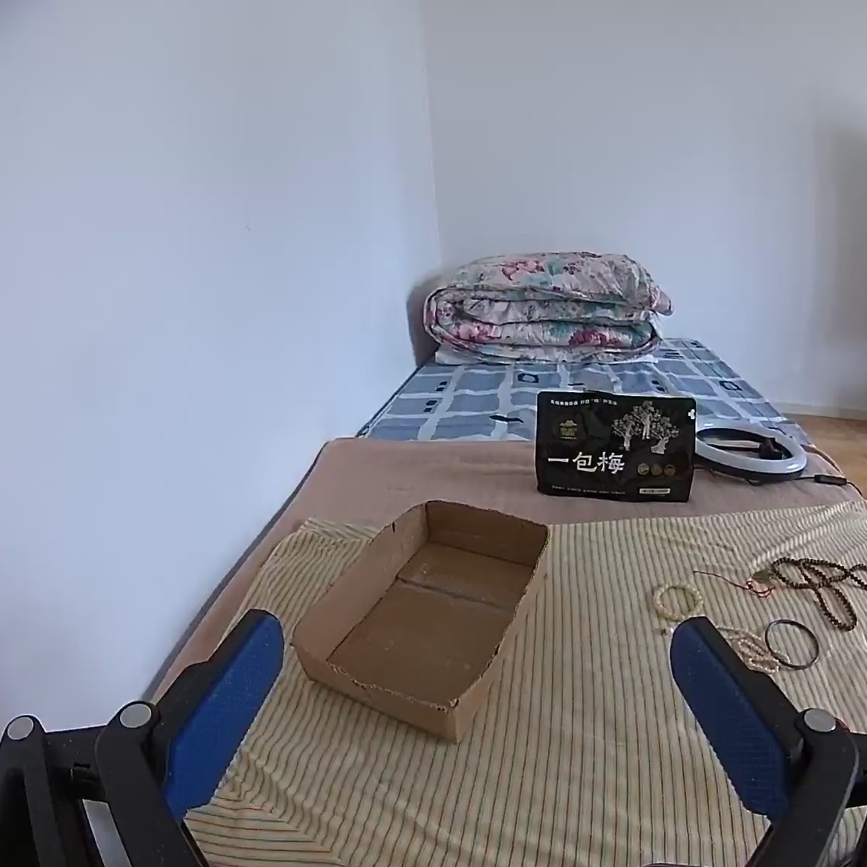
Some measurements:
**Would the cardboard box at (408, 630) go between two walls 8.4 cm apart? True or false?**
False

